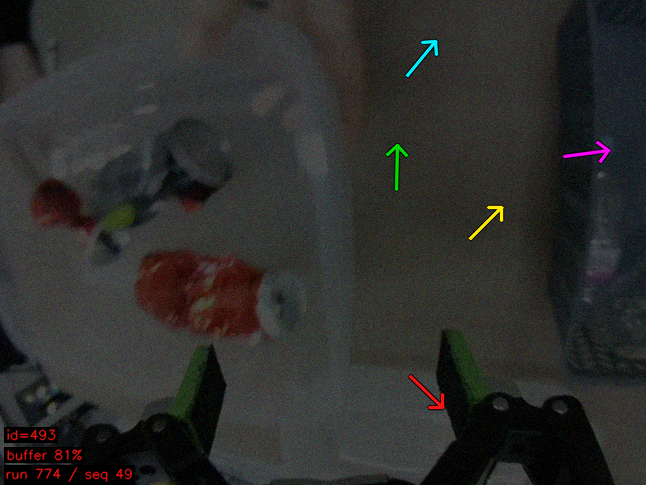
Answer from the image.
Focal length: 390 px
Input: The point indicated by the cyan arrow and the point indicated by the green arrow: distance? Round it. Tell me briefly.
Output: 11 centimetres
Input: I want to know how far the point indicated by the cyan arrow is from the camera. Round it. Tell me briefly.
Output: Estimated at 32 centimetres.
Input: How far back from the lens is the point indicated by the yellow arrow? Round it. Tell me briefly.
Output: Close to 34 centimetres.
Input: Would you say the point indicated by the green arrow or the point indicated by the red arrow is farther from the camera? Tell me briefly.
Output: Looks like the point indicated by the red arrow.
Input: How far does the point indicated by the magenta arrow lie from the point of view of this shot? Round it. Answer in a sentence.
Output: Its depth is about 29 centimetres.
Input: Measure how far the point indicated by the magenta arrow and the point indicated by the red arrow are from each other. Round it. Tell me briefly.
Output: Estimated: 33 centimetres.
